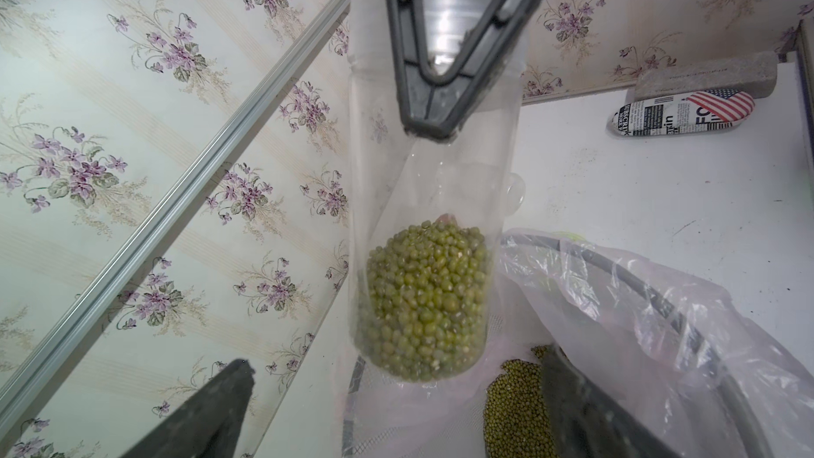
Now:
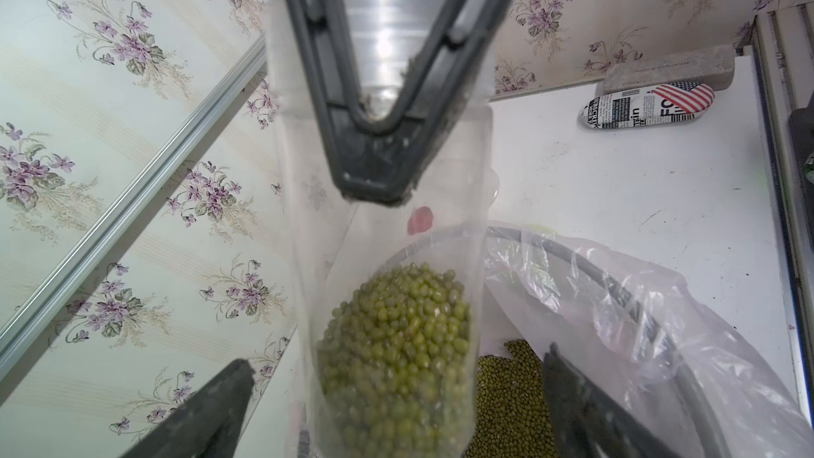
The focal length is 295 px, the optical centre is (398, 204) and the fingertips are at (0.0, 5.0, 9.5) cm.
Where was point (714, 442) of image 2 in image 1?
[759, 450]
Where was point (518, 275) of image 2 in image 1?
[556, 283]
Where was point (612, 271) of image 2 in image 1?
[653, 282]
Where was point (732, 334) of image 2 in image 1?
[778, 348]
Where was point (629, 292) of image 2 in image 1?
[672, 304]
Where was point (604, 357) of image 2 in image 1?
[643, 365]
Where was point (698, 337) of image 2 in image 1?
[743, 349]
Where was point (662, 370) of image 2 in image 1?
[706, 379]
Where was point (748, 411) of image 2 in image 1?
[794, 422]
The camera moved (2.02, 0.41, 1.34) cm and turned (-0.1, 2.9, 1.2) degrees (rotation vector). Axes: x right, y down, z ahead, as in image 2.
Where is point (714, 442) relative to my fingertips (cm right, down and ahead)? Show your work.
Same point in image 1: (759, 450)
Lens distortion: small
Without the rotation = (759, 450) rotated by (0.1, -2.9, -1.2) degrees = (728, 428)
Parallax in x = 728 − 714 = 14 px
Pixels from centre = 728 − 398 = 330 px
Depth = (focal length × move right − pixels from centre × move ahead) ÷ parallax = (295 × 2.02 − 330 × 1.34) ÷ 14 = (595.9 − 442.2) ÷ 14 = 153.7 ÷ 14 = 11.0 cm
Right of the camera ≈ 11.8 cm
Down from the camera ≈ 8.3 cm
From the fingertips = (right, down, depth) − fingertips = (11.8, 8.3, 11.0) − (0.0, 5.0, 9.5) = (11.8, 3.3, 1.5) cm
Between the fingers? no
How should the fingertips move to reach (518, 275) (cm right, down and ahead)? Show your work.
Same point in image 1: (556, 283)
Lens distortion: small
Without the rotation = (556, 283) rotated by (0.1, -2.9, -1.2) degrees = (539, 277)
Parallax in x = 539 − 518 = 21 px
Pixels from centre = 539 − 398 = 141 px
Depth = (focal length × move right − pixels from centre × move ahead) ÷ parallax = (295 × 2.02 − 141 × 1.34) ÷ 21 = (595.9 − 188.94) ÷ 21 = 406.96 ÷ 21 = 19.4 cm
Right of the camera ≈ 7.9 cm
Down from the camera ≈ 4.4 cm
From the fingertips = (right, down, depth) − fingertips = (7.9, 4.4, 19.4) − (0.0, 5.0, 9.5) = (7.9, -0.6, 9.9) cm
Between the fingers? no
